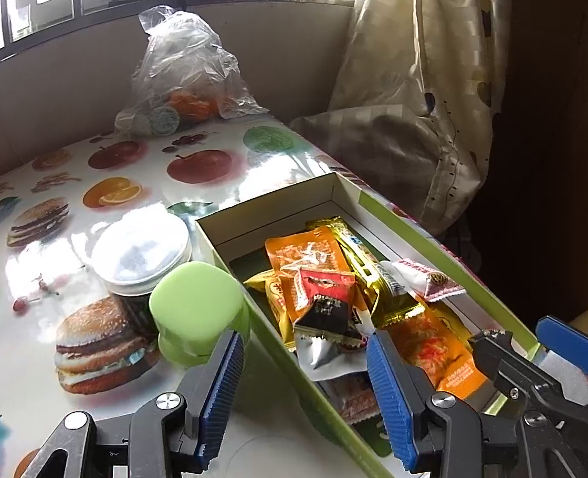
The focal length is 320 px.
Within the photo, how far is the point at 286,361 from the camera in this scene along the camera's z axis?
178 millimetres

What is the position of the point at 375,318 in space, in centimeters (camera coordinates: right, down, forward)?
(5.1, 5.0, 19.4)

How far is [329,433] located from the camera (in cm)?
16.8

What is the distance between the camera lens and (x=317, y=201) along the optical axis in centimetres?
32.1

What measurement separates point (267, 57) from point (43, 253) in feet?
1.821

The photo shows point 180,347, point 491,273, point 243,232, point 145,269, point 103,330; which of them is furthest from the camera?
point 491,273

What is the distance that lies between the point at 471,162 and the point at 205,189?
50.6cm

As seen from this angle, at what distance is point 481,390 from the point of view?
183 mm

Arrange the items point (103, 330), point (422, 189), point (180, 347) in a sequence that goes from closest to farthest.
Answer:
point (180, 347)
point (103, 330)
point (422, 189)

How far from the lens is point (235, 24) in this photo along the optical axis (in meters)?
0.525

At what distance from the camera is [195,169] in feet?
1.247

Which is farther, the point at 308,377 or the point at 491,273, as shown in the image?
the point at 491,273

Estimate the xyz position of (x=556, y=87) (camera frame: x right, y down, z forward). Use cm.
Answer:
(61.9, -37.4, 51.6)

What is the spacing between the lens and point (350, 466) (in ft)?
0.502

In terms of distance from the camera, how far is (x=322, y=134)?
652 millimetres

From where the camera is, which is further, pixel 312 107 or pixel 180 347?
pixel 312 107

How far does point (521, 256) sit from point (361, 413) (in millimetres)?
888

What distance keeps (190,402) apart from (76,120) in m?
0.593

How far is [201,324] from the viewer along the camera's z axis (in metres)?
0.154

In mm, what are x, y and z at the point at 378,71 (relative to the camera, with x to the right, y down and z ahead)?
(189, -382, 647)

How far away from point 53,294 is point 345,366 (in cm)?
25.4

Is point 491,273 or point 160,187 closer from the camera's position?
point 160,187

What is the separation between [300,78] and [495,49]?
42.7 cm
